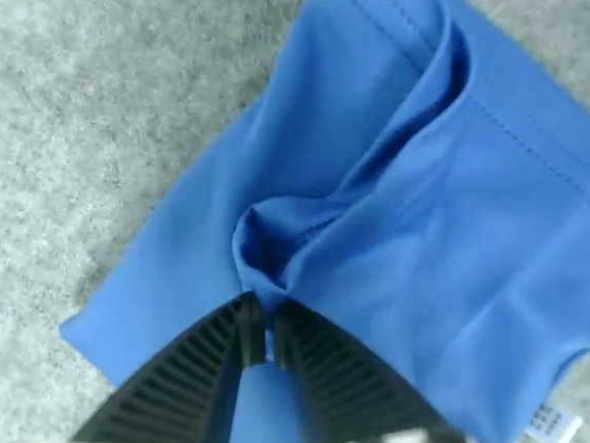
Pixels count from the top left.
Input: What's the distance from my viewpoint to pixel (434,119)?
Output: About 128mm.
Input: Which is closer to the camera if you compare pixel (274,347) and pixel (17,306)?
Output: Going with pixel (274,347).
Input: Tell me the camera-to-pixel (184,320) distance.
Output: About 144mm.
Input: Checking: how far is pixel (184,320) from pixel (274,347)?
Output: 37mm or so.
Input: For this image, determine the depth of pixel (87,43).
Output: 169mm, roughly.
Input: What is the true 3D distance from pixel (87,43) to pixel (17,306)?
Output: Best guess: 105mm.
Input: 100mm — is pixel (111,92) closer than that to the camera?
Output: nope
